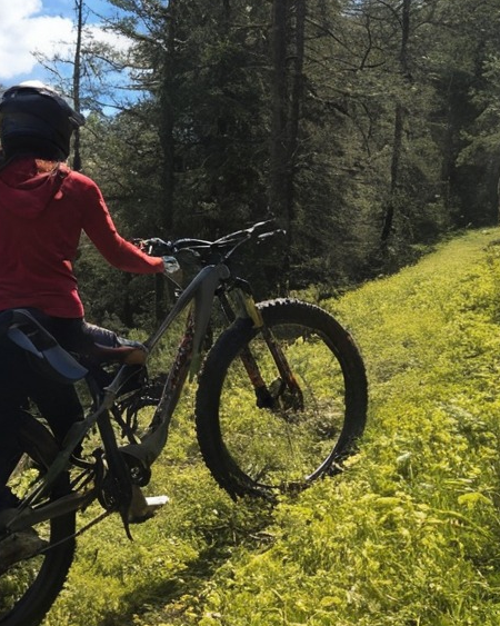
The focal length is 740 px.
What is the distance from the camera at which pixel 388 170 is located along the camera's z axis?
104 ft

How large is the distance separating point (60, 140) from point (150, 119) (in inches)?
750

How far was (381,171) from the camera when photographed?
2872 centimetres

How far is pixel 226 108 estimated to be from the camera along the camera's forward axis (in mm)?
20559

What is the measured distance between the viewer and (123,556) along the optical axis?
14.6 ft

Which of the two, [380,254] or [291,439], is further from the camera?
[380,254]

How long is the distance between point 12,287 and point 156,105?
1940 centimetres

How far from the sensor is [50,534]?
3.74 metres

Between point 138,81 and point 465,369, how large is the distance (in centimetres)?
1833

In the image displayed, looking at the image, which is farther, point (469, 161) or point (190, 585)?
point (469, 161)

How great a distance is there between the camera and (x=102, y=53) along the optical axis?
23.2 metres

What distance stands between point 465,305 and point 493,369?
17.3 feet

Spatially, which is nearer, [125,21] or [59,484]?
[59,484]

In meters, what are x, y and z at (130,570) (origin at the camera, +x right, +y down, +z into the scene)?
(-0.69, 1.48, 4.35)

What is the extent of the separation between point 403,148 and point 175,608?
100ft

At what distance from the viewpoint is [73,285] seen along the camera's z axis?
12.2ft

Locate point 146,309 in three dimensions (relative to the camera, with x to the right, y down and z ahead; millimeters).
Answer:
(-3251, -136, 23137)

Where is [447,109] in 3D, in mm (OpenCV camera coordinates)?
(11451, -11871, 42685)

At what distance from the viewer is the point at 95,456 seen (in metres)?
3.93

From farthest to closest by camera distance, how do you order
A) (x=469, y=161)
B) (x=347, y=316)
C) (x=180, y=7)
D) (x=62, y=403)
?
1. (x=469, y=161)
2. (x=180, y=7)
3. (x=347, y=316)
4. (x=62, y=403)

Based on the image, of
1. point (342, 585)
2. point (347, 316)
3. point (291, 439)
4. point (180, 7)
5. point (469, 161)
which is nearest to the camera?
point (342, 585)

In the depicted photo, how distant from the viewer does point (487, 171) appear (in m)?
43.8

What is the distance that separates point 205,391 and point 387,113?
81.0ft
